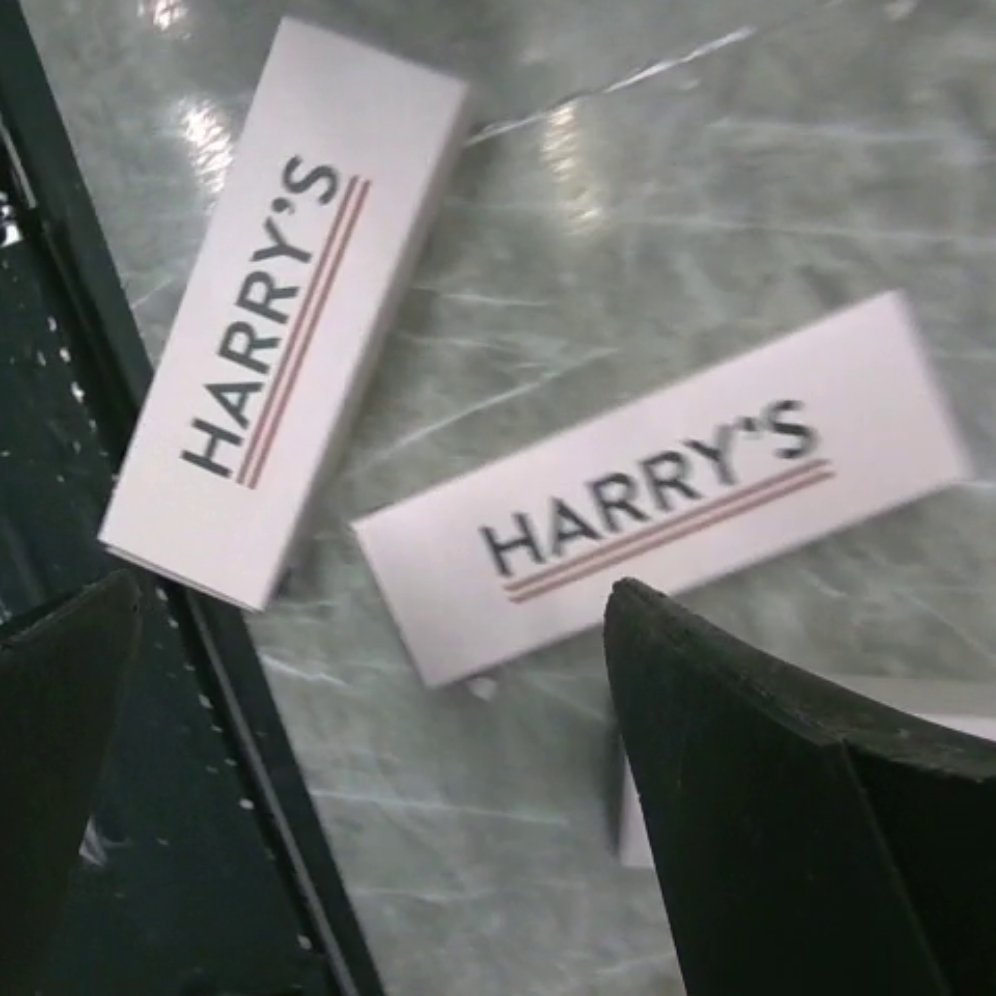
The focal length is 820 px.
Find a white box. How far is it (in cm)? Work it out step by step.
Position in the image: (351, 135)
Edges: (185, 582), (383, 52)
Apparent span = √((383 - 185)² + (582 - 52)²) = 566 px
Physical span ≈ 16.5 cm
Depth = focal length · physical span / apparent span = 820 · 16.5 / 566 = 23.9 cm
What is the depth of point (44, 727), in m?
0.112
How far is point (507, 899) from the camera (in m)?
0.293
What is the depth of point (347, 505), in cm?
27.9
